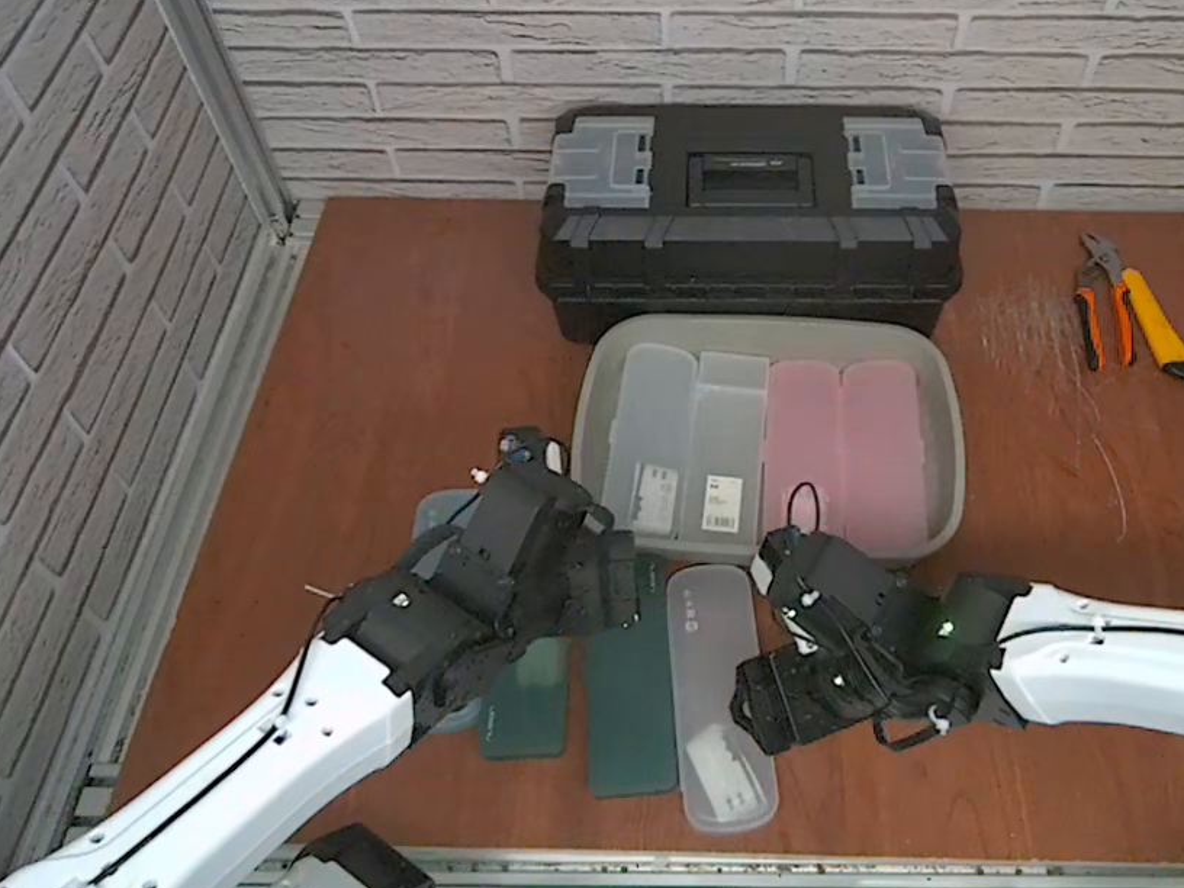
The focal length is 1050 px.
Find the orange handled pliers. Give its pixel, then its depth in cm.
(1106, 263), 118.2 cm
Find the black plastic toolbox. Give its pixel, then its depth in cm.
(668, 211), 98.7 cm
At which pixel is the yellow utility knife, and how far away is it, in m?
(1174, 359), 1.090 m
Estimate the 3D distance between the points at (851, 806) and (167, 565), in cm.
66.4
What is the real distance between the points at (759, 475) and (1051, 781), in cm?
35.3
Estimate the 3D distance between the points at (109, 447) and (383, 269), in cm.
34.1
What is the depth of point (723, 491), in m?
0.96
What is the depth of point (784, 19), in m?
1.07
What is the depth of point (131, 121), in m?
0.98
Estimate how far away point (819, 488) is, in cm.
97.9
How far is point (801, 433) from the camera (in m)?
1.03
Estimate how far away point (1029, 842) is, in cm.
81.3
